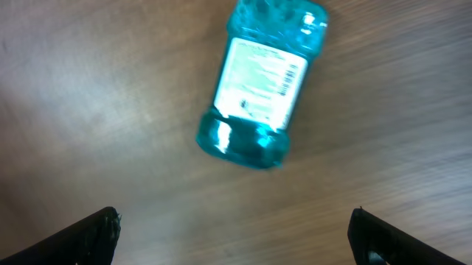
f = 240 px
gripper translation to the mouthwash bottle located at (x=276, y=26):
3 cm to the right, 7 cm up, 11 cm forward.
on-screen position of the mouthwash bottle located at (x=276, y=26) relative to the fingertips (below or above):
Above.
